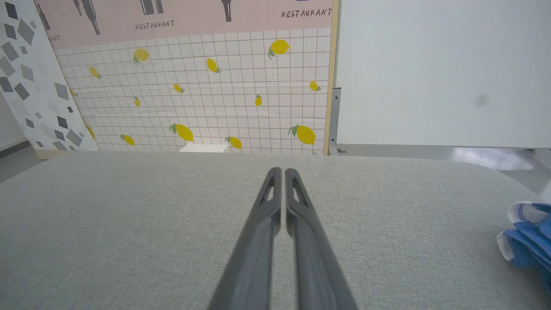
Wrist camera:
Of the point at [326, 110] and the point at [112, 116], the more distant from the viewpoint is the point at [112, 116].
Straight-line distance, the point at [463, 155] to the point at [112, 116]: 1758 mm.
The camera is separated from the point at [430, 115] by 974 mm.
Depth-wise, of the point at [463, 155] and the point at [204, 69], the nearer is the point at [204, 69].
